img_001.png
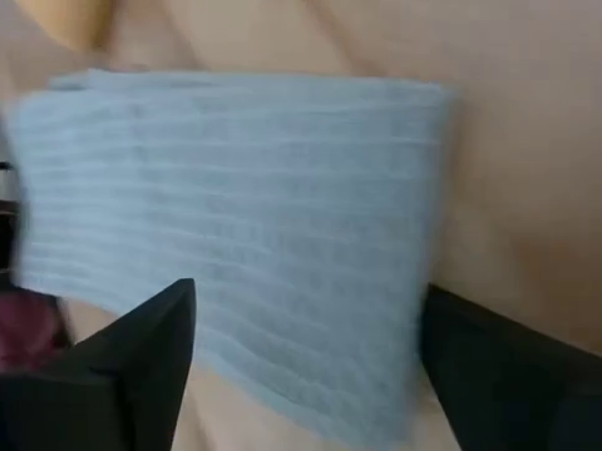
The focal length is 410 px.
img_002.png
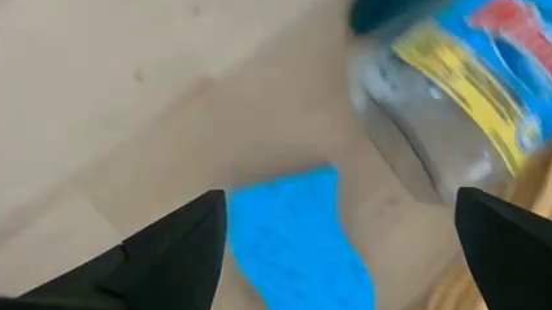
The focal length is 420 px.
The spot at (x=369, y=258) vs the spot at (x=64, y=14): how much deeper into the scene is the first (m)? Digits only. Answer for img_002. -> 0.050
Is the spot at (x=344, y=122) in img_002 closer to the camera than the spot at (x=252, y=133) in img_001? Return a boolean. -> False
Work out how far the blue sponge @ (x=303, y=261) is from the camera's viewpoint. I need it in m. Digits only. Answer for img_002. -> 0.258
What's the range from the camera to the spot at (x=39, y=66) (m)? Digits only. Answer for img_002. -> 0.231
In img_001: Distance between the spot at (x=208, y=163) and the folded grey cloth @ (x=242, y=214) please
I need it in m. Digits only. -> 0.022
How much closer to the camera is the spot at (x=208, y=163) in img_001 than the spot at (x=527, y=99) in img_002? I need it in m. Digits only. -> 0.062
